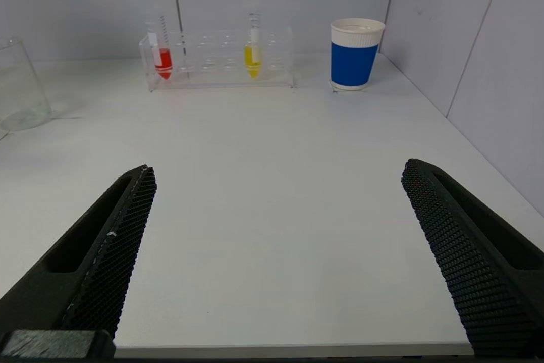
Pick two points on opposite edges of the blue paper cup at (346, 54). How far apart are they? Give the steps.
Real size ~ 6.3 cm
Opposite edges: (331, 54), (375, 54)
Size in the image = 375 - 331 = 44 px
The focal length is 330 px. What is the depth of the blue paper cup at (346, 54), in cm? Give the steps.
Depth = focal length * real size / size in the image = 330 * 6.3 / 44 = 47.2 cm
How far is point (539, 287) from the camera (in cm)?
7.0
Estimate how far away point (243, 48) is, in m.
0.538
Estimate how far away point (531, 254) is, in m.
0.078
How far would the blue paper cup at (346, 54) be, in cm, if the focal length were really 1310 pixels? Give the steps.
Depth = focal length * real size / size in the image = 1310 * 6.3 / 44 = 187.6 cm
